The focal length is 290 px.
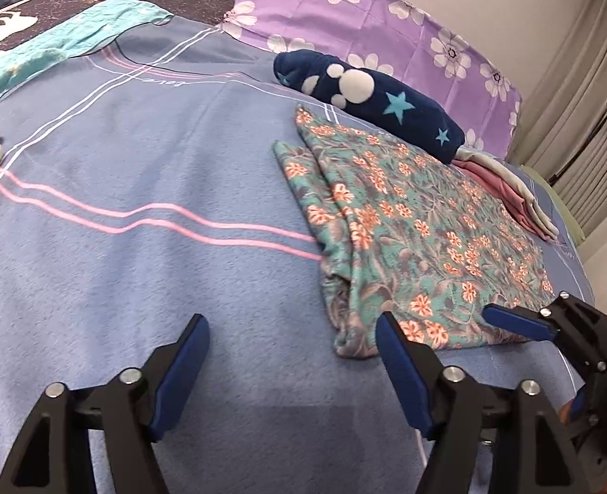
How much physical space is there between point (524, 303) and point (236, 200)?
30.7 centimetres

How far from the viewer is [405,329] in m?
0.156

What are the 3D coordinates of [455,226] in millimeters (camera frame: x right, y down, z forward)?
(161, -21, 274)

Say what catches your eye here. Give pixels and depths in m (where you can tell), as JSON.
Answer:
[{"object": "bed", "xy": [119, 276], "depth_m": 0.129}, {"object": "teal cloth", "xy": [16, 64]}]

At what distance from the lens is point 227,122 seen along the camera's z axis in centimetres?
26.2

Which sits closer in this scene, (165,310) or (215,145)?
(165,310)

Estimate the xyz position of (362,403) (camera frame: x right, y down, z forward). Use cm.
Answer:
(2.9, 7.7, 12.5)

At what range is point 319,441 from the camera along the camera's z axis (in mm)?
106

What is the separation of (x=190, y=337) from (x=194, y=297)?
0.135ft

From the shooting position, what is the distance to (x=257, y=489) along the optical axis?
0.274ft

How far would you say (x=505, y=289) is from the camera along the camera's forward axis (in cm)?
23.8

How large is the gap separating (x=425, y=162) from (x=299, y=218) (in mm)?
267

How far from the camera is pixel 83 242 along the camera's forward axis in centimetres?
13.3

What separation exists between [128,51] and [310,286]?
50.0 centimetres

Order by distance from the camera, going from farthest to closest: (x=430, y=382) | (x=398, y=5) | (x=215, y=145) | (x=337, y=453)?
(x=398, y=5)
(x=215, y=145)
(x=337, y=453)
(x=430, y=382)

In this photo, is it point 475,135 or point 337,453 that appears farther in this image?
point 475,135

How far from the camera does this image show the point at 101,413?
2.02 inches

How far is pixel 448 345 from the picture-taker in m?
0.165
